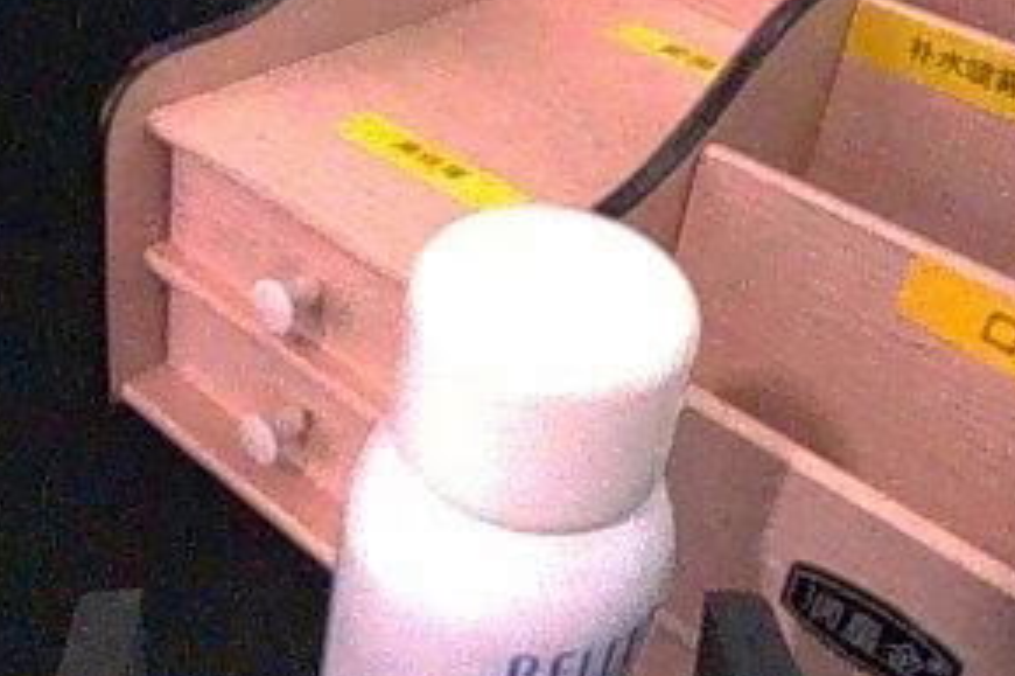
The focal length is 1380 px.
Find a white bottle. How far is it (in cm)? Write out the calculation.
Pixel: (502, 565)
Edge pixels: (339, 552), (657, 602)
Apparent span = √((657 − 339)² + (602 − 552)²) = 322 px
Actual span ≈ 4.1 cm
Distance from the camera = focal length × actual span ÷ apparent span = 1380 × 4.1 ÷ 322 = 17.6 cm
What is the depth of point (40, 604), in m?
0.299
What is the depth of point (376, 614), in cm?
17.5
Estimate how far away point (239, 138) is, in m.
0.315
